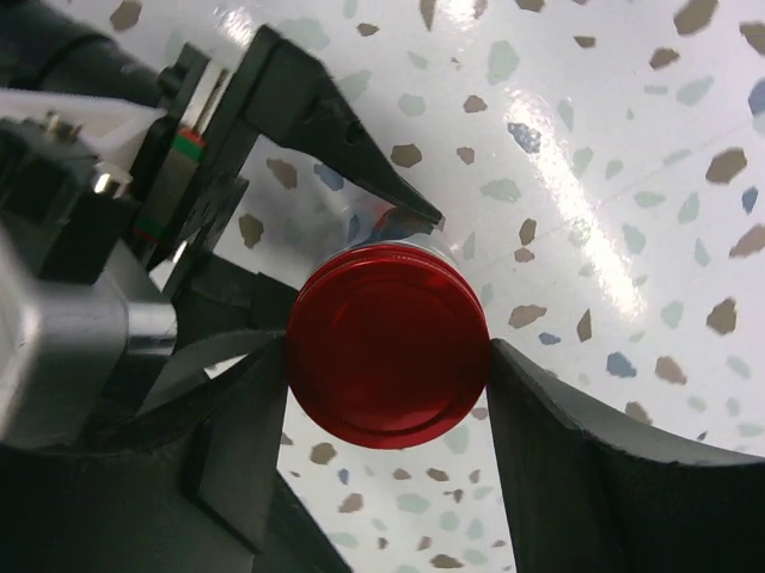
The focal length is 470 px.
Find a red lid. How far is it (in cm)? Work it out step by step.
Position in the image: (389, 333)
Endpoints: (384, 244), (391, 448)
Size in the image = √((391 - 384)² + (448 - 244)²) = 204 px
Physical size ≈ 6.4 cm
Distance = focal length · physical size / size in the image = 470 · 6.4 / 204 = 14.7 cm
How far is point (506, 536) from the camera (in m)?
0.298
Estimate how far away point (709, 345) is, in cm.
24.8
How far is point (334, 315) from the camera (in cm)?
13.6
